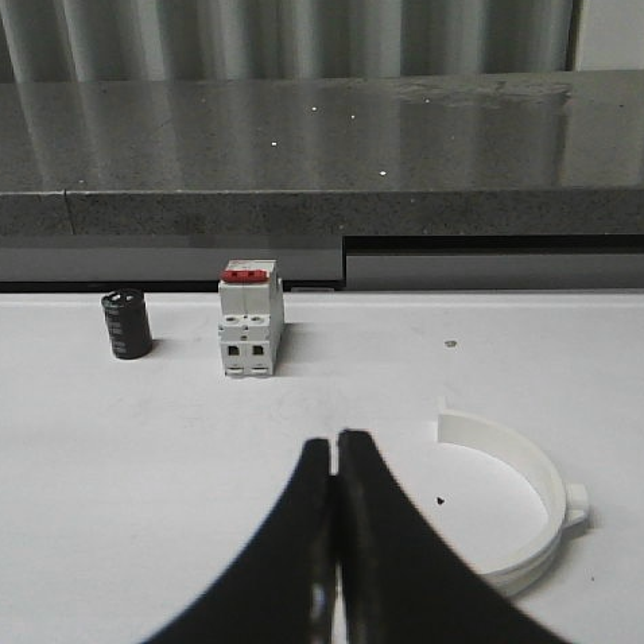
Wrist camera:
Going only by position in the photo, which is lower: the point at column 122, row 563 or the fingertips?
The point at column 122, row 563.

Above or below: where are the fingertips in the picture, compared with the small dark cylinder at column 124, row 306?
Below.

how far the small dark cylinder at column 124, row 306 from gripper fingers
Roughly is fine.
0.40 m.

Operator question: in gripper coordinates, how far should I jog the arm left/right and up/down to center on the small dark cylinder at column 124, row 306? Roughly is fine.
Left by 0.16 m; down by 0.10 m.

